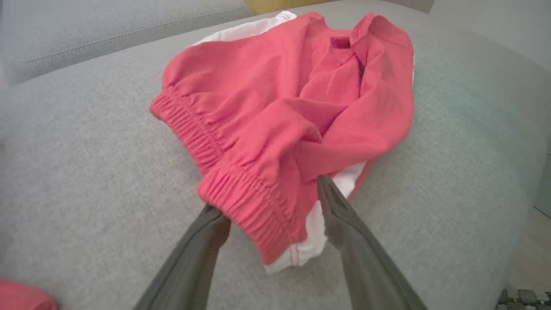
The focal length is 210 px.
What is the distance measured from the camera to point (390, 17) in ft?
1.30

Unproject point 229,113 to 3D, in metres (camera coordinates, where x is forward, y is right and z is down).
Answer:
(0.136, -0.030, -0.033)

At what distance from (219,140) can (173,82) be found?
2.05 inches

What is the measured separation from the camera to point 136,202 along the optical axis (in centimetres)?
13.5

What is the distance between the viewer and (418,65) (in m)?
0.27

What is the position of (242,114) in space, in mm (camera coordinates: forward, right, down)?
(137, -22, -33)

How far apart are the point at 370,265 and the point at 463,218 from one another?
15.4 centimetres

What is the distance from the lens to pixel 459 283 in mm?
135

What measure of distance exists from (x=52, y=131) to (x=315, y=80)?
22.5 cm

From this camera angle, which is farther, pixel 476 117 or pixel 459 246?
pixel 476 117

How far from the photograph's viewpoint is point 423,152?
0.18m

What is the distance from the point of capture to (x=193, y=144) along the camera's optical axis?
4.91 inches

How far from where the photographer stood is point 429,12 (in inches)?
29.25

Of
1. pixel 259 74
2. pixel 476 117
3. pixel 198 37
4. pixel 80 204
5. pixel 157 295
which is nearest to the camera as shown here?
pixel 157 295

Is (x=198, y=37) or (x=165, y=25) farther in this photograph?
(x=165, y=25)

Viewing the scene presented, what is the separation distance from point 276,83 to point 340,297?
0.520ft

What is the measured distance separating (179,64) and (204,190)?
0.10 meters

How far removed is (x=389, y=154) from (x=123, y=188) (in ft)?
0.67

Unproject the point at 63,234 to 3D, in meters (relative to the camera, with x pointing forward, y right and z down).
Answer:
(0.120, -0.127, 0.042)

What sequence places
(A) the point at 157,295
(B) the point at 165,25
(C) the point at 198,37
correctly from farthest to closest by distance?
(B) the point at 165,25 > (C) the point at 198,37 > (A) the point at 157,295

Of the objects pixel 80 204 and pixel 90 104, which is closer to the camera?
pixel 80 204

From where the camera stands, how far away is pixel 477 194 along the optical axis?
174 mm

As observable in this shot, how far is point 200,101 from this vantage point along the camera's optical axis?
0.434ft
